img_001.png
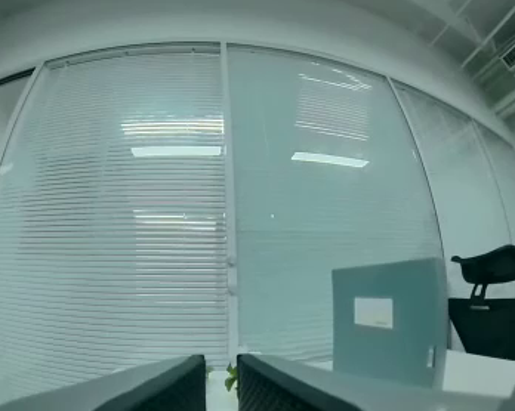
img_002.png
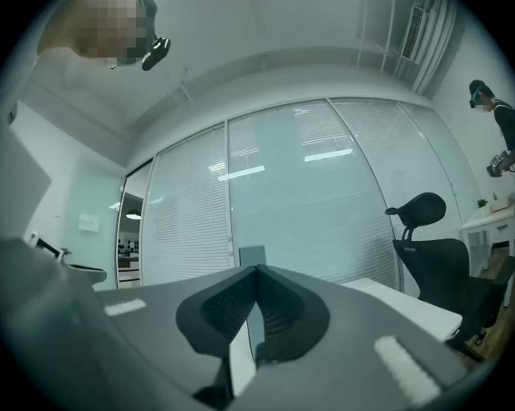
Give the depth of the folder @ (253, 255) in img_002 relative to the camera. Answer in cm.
26.9cm from the camera.
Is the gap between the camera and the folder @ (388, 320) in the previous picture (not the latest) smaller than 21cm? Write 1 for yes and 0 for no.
0
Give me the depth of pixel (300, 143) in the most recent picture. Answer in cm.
Pixel (300, 143) in the most recent picture sits about 90.9cm away.
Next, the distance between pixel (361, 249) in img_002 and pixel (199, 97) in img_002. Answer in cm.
The distance is about 272.5cm.
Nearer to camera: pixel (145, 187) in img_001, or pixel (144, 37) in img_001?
Pixel (145, 187) in img_001 is closer.
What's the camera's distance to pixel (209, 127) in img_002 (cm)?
Roughly 121.1cm from the viewpoint.
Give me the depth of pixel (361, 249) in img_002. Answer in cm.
Maybe 61.7cm.
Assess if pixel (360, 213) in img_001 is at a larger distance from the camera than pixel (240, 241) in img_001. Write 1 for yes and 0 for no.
1
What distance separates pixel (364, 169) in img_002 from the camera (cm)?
Approximately 73.2cm.
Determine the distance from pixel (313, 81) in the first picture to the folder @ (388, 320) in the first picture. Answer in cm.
Roughly 122.0cm in a straight line.
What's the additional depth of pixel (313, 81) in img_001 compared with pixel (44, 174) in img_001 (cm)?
by 51.9cm
